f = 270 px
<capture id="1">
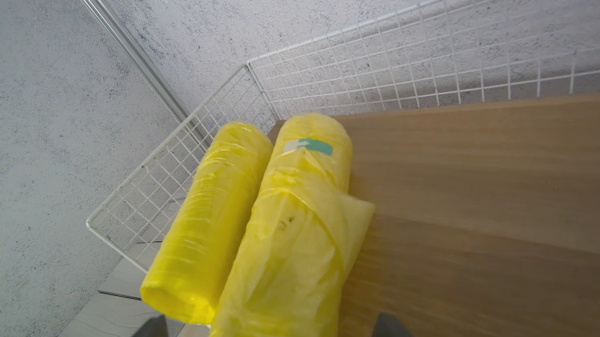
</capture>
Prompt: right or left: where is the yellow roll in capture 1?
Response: left

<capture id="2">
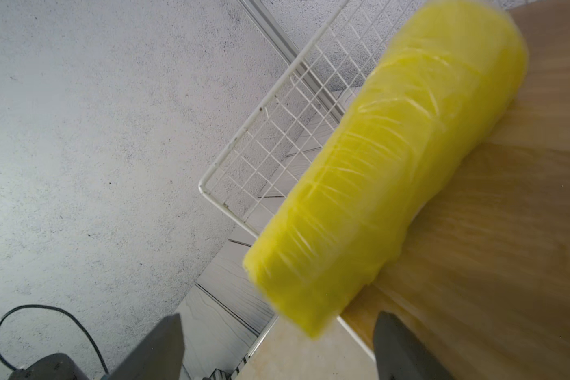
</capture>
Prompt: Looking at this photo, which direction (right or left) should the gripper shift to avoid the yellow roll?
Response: left

